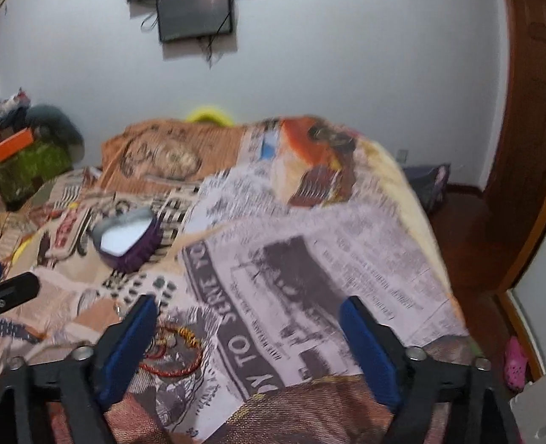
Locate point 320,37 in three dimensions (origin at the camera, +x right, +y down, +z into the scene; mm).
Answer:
(287, -997, 1156)

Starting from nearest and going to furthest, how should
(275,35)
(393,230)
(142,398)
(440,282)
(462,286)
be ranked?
(142,398) → (440,282) → (393,230) → (462,286) → (275,35)

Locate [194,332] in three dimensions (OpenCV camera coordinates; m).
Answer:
(-0.061, 0.088, 0.189)

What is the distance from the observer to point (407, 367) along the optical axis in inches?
2.57

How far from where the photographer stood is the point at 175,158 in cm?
63.8

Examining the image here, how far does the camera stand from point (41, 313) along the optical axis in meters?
0.209

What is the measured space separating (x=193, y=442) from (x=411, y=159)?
1866 millimetres

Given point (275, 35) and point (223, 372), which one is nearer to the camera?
point (223, 372)

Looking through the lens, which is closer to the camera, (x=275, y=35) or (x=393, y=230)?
(x=393, y=230)

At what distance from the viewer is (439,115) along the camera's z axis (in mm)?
1386

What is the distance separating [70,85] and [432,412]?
1971 mm

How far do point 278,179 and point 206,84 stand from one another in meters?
1.114

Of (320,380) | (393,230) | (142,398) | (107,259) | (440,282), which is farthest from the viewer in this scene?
(393,230)

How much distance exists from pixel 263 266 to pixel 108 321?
16.6 centimetres

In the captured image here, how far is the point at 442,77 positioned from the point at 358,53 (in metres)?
0.612

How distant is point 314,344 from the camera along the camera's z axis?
0.597 ft

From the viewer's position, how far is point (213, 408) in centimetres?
12.2

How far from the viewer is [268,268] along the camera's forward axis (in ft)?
0.897

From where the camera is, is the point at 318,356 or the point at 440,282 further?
the point at 440,282

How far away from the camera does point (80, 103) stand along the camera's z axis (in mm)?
1235

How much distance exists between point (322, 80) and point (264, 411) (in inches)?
59.53

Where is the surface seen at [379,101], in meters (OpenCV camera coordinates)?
(0.649, -0.719, 1.365)

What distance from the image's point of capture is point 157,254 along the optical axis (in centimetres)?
32.3
